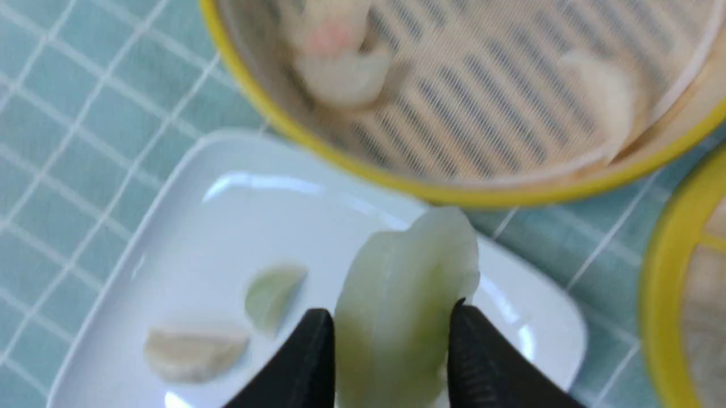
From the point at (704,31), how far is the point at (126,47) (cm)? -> Estimated: 28.9 centimetres.
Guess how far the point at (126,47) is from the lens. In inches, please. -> I'd say 10.9 inches.
